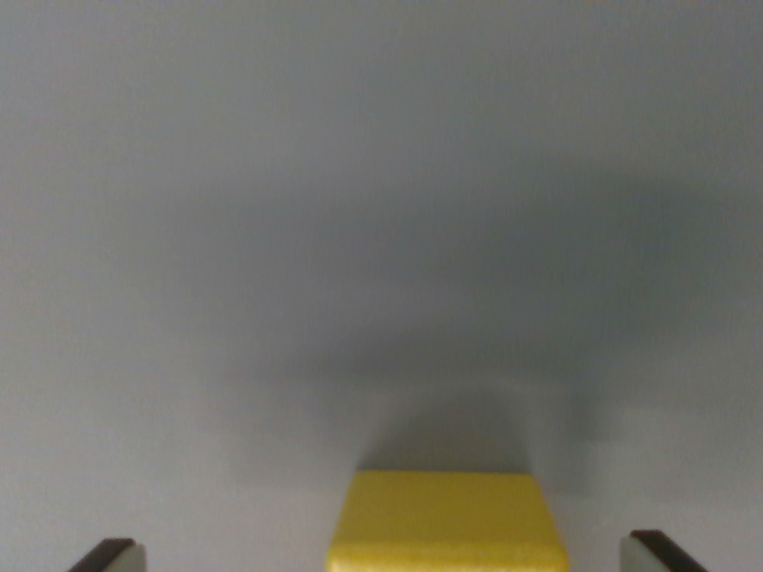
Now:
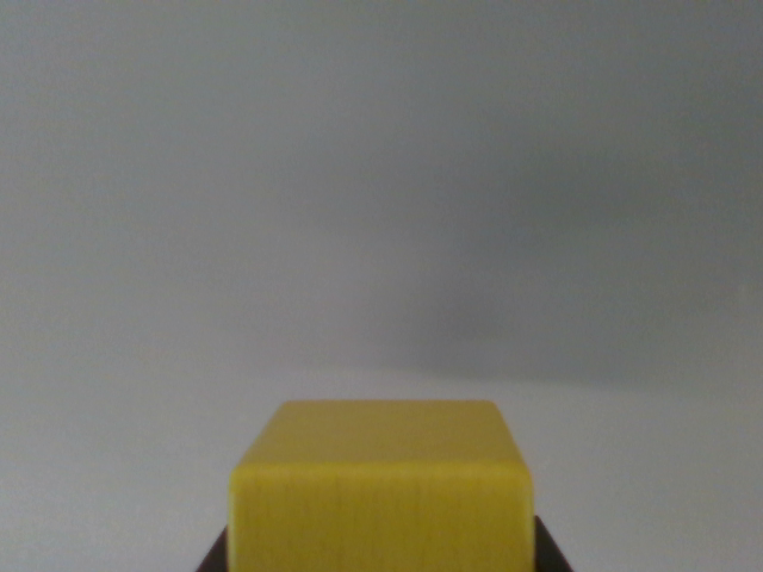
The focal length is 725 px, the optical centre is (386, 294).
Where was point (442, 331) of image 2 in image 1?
[475, 364]
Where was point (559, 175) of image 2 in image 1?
[618, 170]
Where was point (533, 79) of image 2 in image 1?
[585, 52]
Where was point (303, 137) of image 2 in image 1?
[301, 128]
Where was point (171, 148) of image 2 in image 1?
[138, 144]
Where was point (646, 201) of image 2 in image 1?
[726, 201]
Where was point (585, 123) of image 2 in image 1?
[650, 105]
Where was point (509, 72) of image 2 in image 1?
[555, 43]
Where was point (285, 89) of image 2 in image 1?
[278, 70]
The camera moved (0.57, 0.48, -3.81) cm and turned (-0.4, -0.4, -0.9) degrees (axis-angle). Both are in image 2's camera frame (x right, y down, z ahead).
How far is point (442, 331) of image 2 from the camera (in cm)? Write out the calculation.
Same point in image 1: (475, 364)
Lens distortion: small
With the camera's turn undone = (475, 364) rotated by (0.4, 0.4, 0.9) degrees = (479, 360)
Shift in x = 479 - 442 = 37 px
Pixels from centre = 479 - 386 = 93 px
Depth = (focal length * move right - pixels from centre * move ahead) / shift = (725 * 0.57 - 93 * (-3.81)) / 37 = (413.25 - (-354.33)) / 37 = 767.58 / 37 = 20.7 cm
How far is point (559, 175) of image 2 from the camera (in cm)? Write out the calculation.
Same point in image 1: (618, 170)
Lens distortion: small
With the camera's turn undone = (618, 170) rotated by (0.4, 0.4, 0.9) degrees = (626, 168)
Shift in x = 626 - 559 = 67 px
Pixels from centre = 626 - 386 = 240 px
Depth = (focal length * move right - pixels from centre * move ahead) / shift = (725 * 0.57 - 240 * (-3.81)) / 67 = (413.25 - (-914.4)) / 67 = 1327.65 / 67 = 19.8 cm
